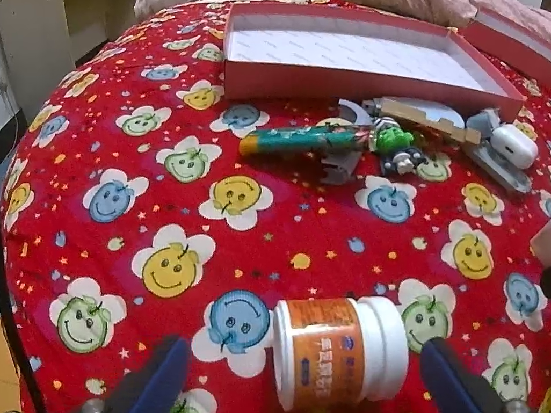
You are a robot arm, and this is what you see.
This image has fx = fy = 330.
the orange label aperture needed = 1 inch
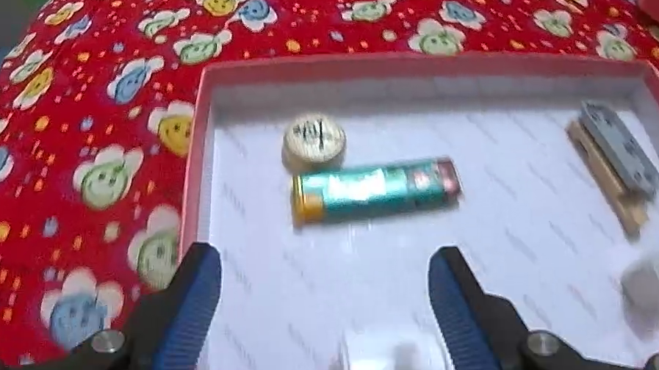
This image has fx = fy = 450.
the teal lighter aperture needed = 1 inch
